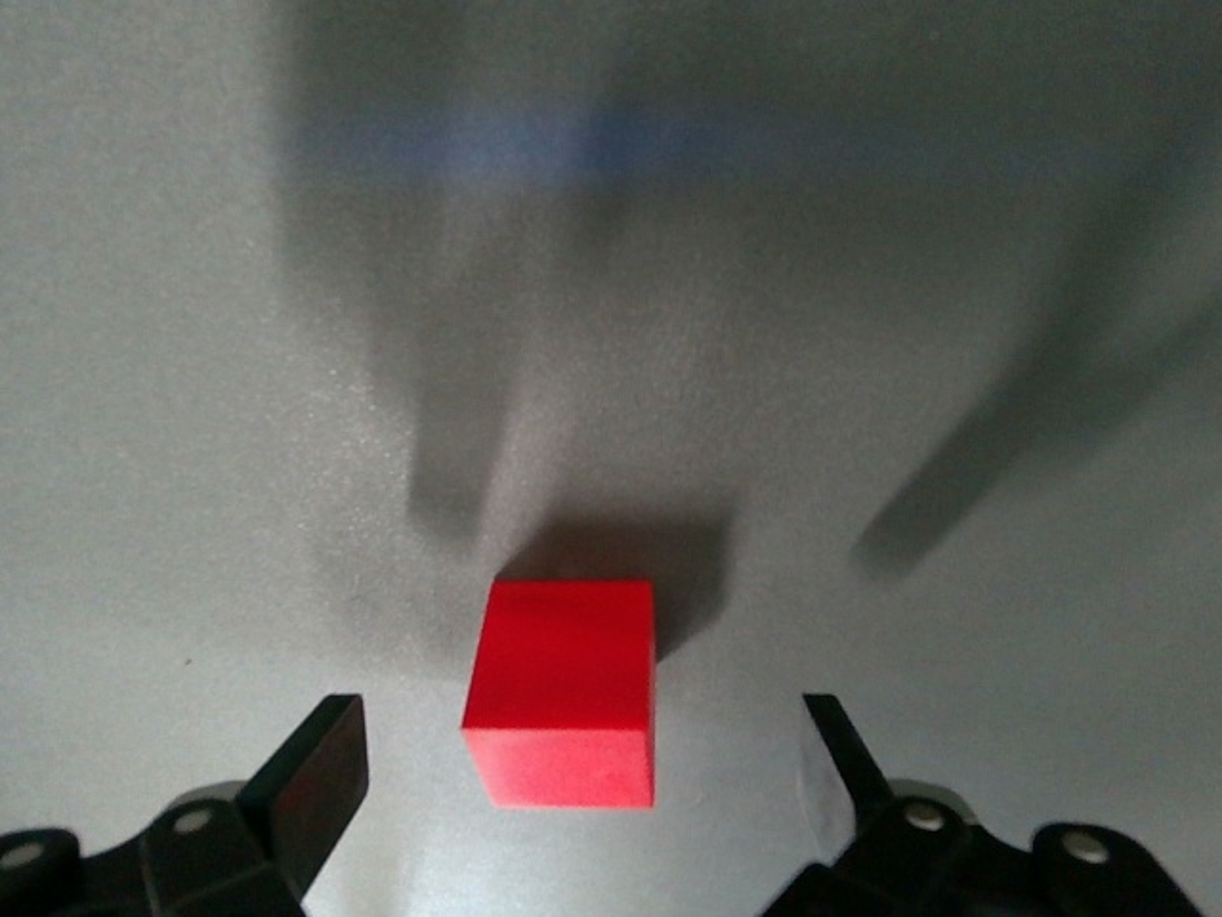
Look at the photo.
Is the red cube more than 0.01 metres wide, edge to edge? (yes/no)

Yes

